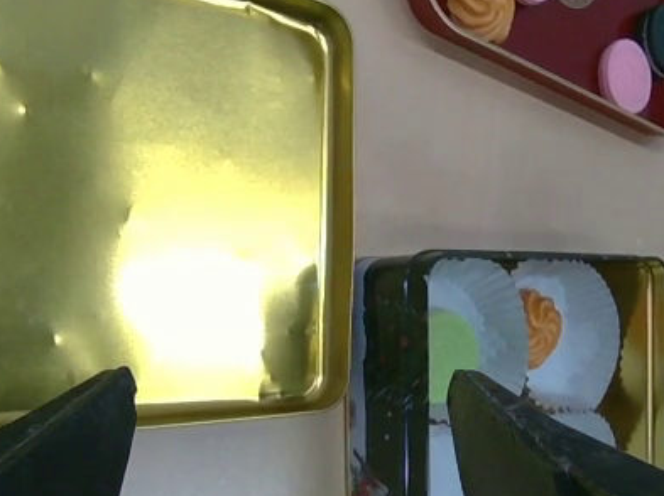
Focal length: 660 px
farther from camera (the lid located at (110, 149) vs the red tray located at (549, 29)): The red tray
depth to point (416, 447): 26 centimetres
point (631, 424) or point (103, 280) in front: Point (103, 280)
